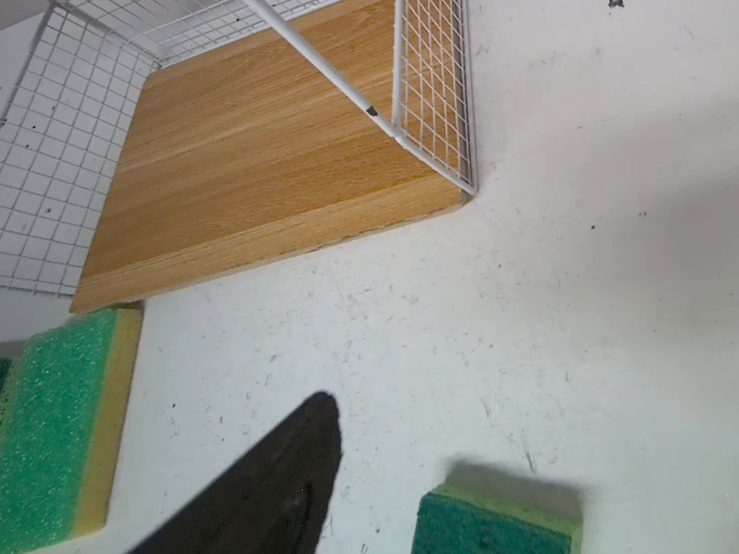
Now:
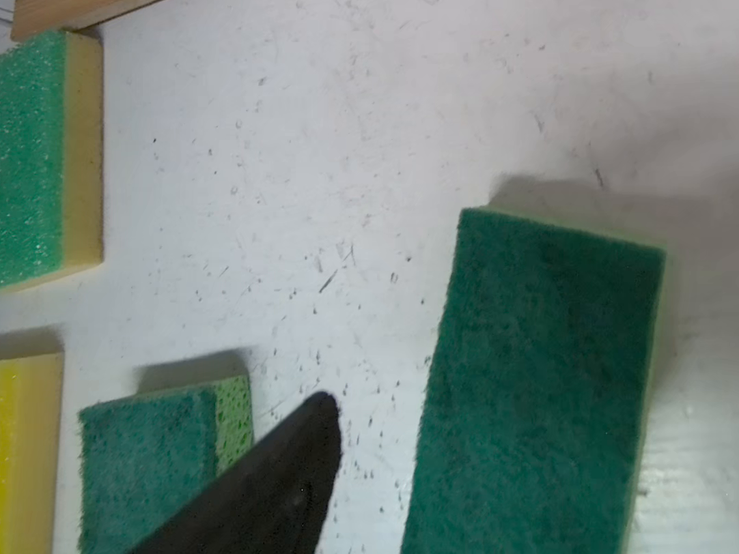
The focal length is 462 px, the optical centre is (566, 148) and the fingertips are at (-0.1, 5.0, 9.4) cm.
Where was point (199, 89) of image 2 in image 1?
[220, 361]
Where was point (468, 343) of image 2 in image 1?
out of view
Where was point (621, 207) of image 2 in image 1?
[544, 488]
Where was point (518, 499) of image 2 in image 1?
out of view
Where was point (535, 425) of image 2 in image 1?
out of view
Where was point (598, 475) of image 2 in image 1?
out of view
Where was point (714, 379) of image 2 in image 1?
out of view
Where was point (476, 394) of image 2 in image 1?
out of view
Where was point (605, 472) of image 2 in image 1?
out of view
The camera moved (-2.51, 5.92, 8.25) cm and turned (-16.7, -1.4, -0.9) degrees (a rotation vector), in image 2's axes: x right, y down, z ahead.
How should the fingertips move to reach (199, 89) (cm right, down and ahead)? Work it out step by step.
In image 1: (220, 361)
Lens distortion: small, but non-square pixels can throw off triangulation
Depth by eye: about 22.7 cm
Right of the camera: about -18.1 cm
Down from the camera: about -2.7 cm
Offset = (right, down, depth) - fingertips = (-18.1, -2.7, 22.7) - (-0.1, 5.0, 9.4) = (-18.0, -7.7, 13.3) cm
Between the fingers? no
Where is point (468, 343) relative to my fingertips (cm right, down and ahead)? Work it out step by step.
In image 1: out of view, so can't triangulate
Depth by eye: about 14.9 cm
Right of the camera: about -3.2 cm
Down from the camera: about 5.9 cm
Offset = (right, down, depth) - fingertips = (-3.2, 5.9, 14.9) - (-0.1, 5.0, 9.4) = (-3.1, 0.9, 5.5) cm
Between the fingers? no
